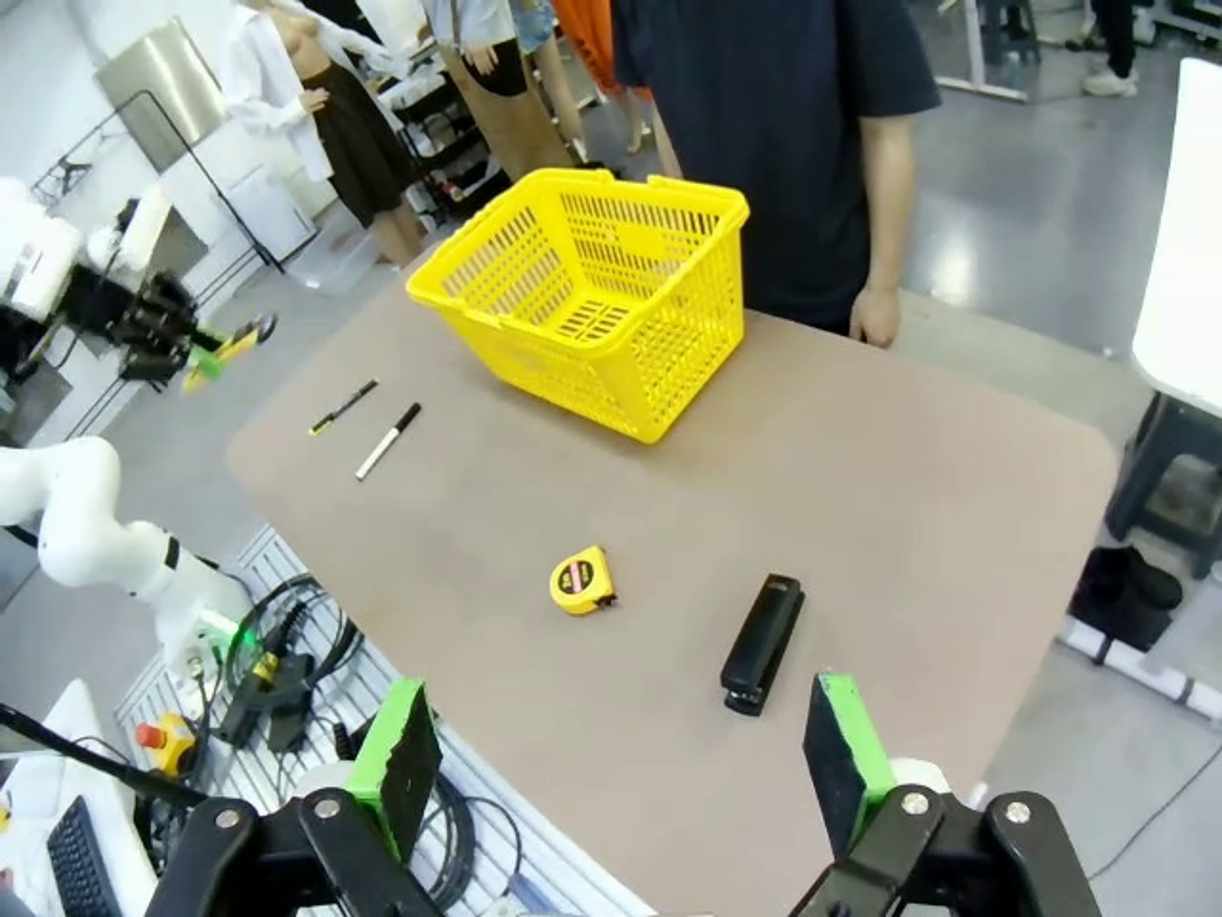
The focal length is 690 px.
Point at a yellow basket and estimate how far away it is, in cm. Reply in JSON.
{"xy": [592, 285], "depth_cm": 94.7}
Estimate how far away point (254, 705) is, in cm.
87.4
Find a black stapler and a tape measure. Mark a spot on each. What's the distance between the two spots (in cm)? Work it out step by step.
Black stapler: pixel (753, 663), depth ≈ 53.9 cm
Tape measure: pixel (583, 587), depth ≈ 65.7 cm
Offset across the image ≈ 14.9 cm
Depth offset = 65.7 − 53.9 = 11.8 cm
Total distance = √(offset across the image² + depth offset²) = √(14.9² + 11.8²) = 19.0 cm
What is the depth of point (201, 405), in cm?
315.9
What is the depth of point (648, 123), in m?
3.18
